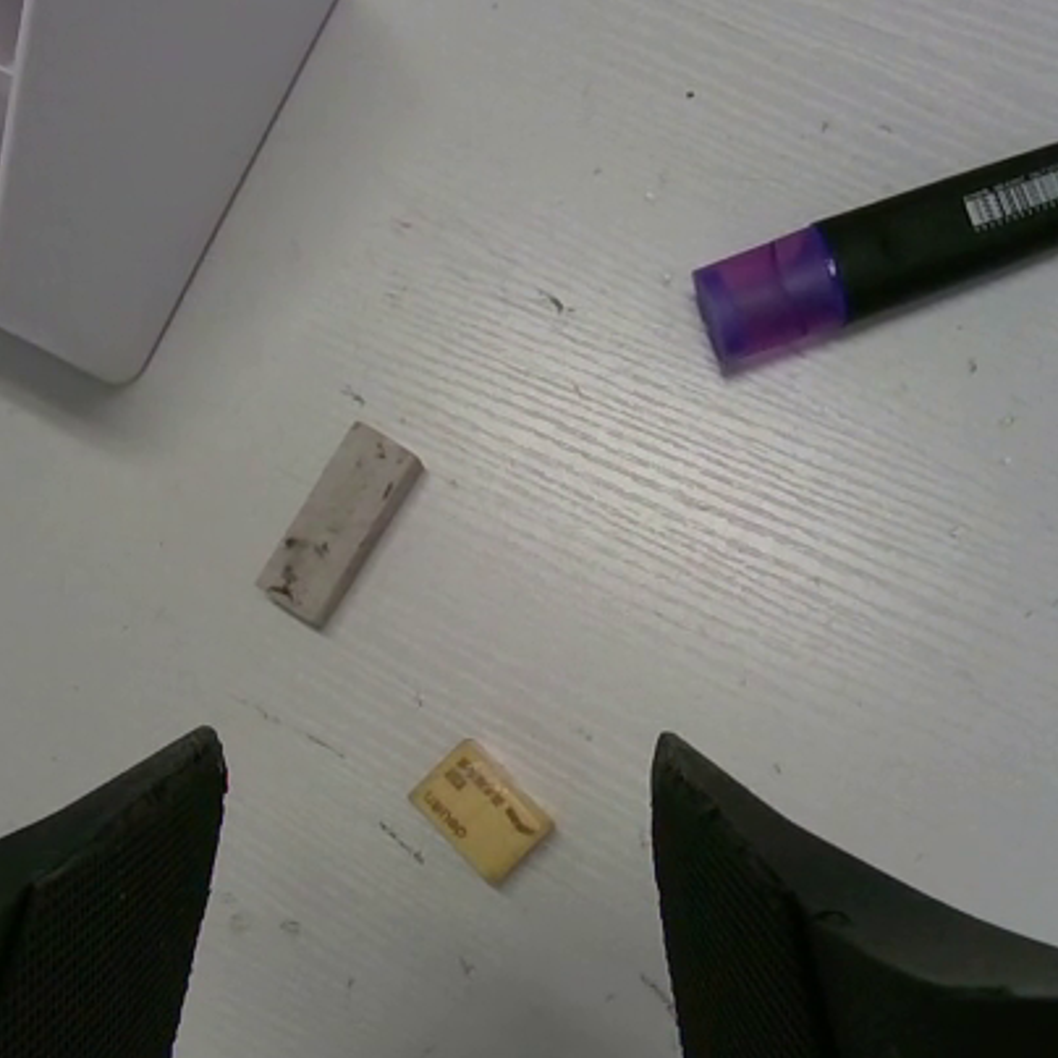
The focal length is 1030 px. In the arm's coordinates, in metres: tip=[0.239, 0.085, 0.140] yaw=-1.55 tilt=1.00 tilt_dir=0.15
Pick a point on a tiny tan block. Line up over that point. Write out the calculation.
Tiny tan block: pixel (467, 797)
Where the gripper would land: (545, 749)
Error right in the picture ≈ -0.019 m
Error up in the picture ≈ -0.012 m
Picture right, in the arm's axes = (cos(yaw), sin(yaw)) = (cos(-1.55), sin(-1.55)) = (0.021, -1.000)
Picture up, in the arm's axes = (-sin(yaw), cos(yaw)) = (1.000, 0.021)
Move = error right · picture right + error up · picture up = -0.019 · (0.021, -1.000) + (-0.012) · (1.000, 0.021) = (-0.012, 0.019) m
Goal = tip + move = (0.239, 0.085) + (-0.012, 0.019) = (0.227, 0.104) m
Length of the move = √((-0.012)² + 0.019²) = 0.022 m
Lined up already (within 0.02 m)? 0.022 ≥ 0.02, so no
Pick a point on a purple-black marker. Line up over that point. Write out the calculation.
Purple-black marker: pixel (915, 244)
Where the gripper would land: (545, 749)
Error right in the picture ≈ 0.095 m
Error up in the picture ≈ 0.126 m
Picture right, in the arm's axes = (cos(yaw), sin(yaw)) = (cos(-1.55), sin(-1.55)) = (0.021, -1.000)
Picture up, in the arm's axes = (-sin(yaw), cos(yaw)) = (1.000, 0.021)
Move = error right · picture right + error up · picture up = 0.095 · (0.021, -1.000) + 0.126 · (1.000, 0.021) = (0.128, -0.092) m
Goal = tip + move = (0.239, 0.085) + (0.128, -0.092) = (0.367, -0.007) m
Length of the move = √(0.128² + (-0.092)²) = 0.158 m
Lined up already (within 0.02 m)? 0.158 ≥ 0.02, so no
